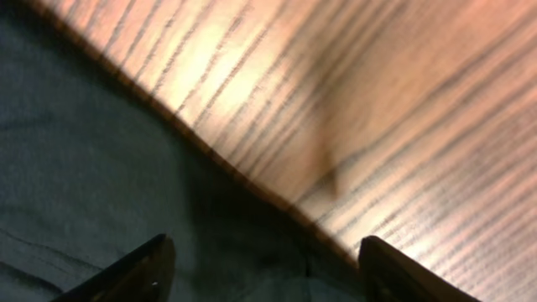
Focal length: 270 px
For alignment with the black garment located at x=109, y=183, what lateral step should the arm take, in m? 0.073 m to the left
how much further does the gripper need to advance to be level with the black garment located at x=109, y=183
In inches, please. ~1.4 in
